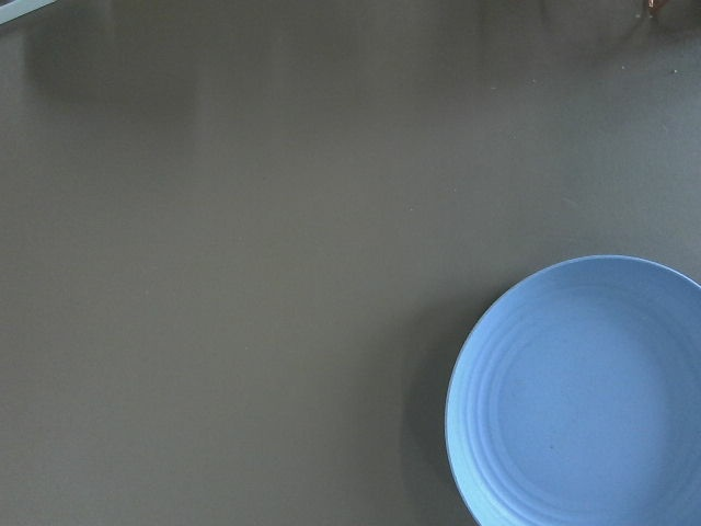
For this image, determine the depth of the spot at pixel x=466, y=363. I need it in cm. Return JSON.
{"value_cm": 35.3}
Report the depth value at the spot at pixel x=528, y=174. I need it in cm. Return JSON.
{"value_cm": 37.2}
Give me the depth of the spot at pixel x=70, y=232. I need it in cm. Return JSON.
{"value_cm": 35.7}
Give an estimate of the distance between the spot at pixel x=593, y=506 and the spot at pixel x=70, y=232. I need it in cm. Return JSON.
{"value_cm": 41.8}
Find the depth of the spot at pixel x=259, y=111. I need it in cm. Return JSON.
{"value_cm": 36.4}
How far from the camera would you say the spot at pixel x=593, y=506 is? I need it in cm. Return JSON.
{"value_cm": 36.2}
